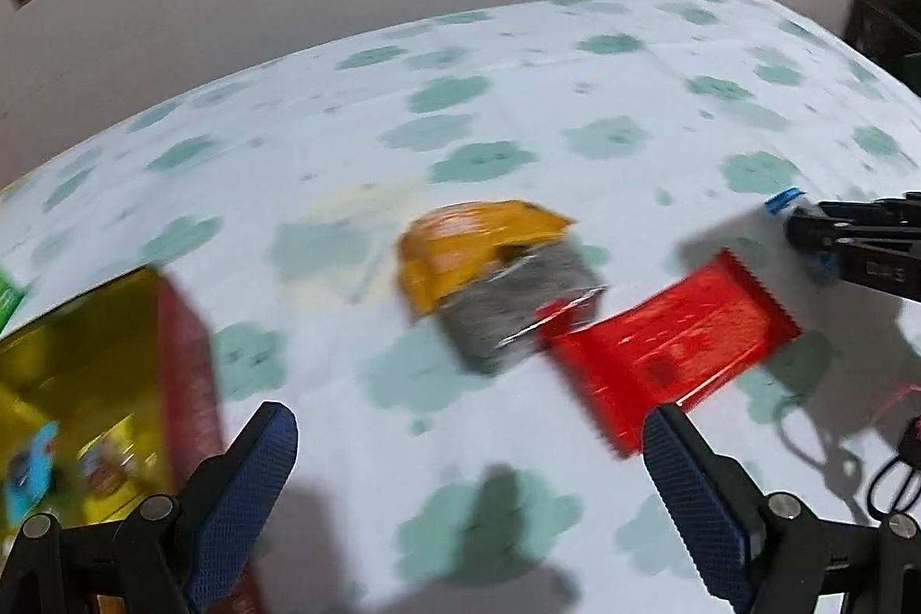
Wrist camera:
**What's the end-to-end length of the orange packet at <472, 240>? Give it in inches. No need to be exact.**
3 in

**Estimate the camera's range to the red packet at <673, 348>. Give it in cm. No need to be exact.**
19 cm

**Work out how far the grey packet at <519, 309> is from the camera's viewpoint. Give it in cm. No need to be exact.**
19 cm

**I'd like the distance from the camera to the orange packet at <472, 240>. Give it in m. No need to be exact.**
0.22 m

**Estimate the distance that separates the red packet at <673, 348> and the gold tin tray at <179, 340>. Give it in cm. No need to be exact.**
22 cm

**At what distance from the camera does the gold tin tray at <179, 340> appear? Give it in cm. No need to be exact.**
18 cm

